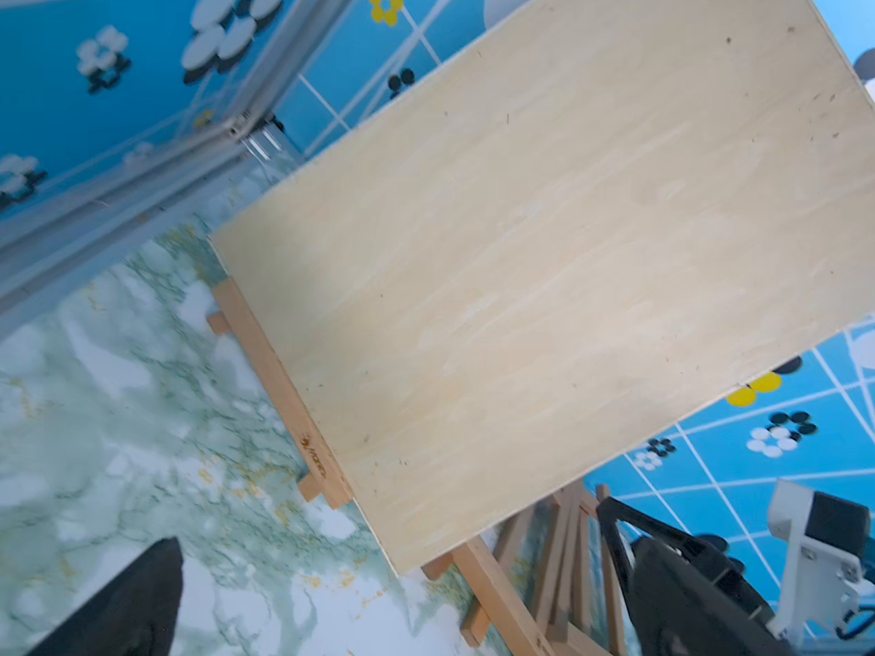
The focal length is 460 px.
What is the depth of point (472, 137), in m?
0.34
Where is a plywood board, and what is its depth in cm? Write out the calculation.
Pixel: (636, 201)
Opposite edges: (472, 44), (682, 417)
Size in the image = √((682 − 472)² + (417 − 44)²) = 428 px
Real size ≈ 28.3 cm
Depth = focal length × real size / size in the image = 460 × 28.3 / 428 = 30.4 cm
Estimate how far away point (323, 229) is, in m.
0.36
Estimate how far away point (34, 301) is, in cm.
33.7
